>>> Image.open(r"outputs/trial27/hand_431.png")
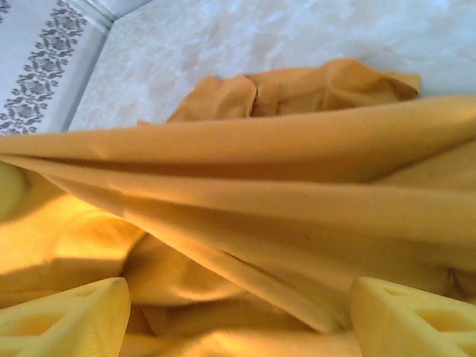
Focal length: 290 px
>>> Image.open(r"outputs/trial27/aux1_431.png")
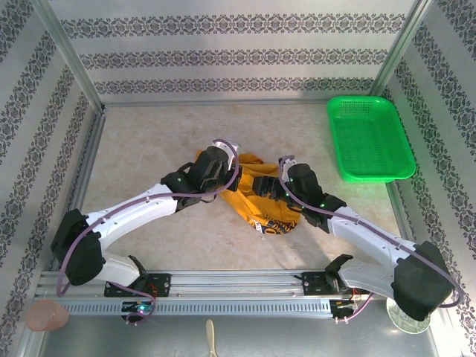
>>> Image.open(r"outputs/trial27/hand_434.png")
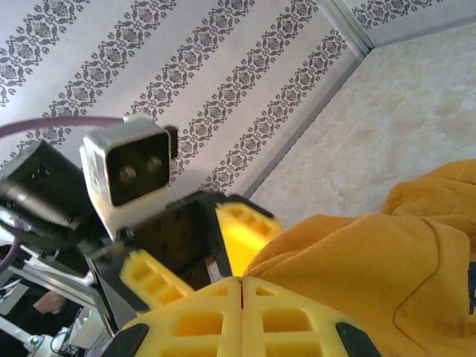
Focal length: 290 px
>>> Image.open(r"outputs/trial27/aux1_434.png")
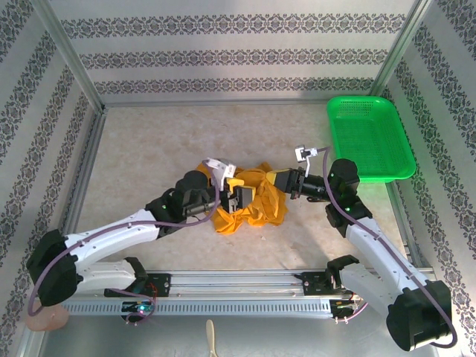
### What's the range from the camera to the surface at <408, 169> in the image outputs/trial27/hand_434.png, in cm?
Roughly 42.9 centimetres.

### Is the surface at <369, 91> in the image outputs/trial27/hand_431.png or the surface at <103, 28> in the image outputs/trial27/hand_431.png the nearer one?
The surface at <369, 91> in the image outputs/trial27/hand_431.png.

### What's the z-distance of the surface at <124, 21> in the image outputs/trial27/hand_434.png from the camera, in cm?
Roughly 66.8 centimetres.

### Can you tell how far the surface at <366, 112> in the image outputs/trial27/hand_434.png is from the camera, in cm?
Roughly 61.2 centimetres.

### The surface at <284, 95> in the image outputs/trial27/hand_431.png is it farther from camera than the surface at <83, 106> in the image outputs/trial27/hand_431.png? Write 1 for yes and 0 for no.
0

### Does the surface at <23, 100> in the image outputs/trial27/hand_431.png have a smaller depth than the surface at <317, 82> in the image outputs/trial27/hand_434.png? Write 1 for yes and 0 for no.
1

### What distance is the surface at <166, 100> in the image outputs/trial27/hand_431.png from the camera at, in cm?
Roughly 43.8 centimetres.

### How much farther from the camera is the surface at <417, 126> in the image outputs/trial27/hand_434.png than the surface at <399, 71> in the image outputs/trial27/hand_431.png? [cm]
22.9 centimetres.

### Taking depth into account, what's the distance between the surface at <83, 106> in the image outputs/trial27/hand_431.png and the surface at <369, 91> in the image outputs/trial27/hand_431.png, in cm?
Roughly 59.8 centimetres.

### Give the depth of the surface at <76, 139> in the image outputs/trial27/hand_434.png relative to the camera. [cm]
Roughly 70.1 centimetres.

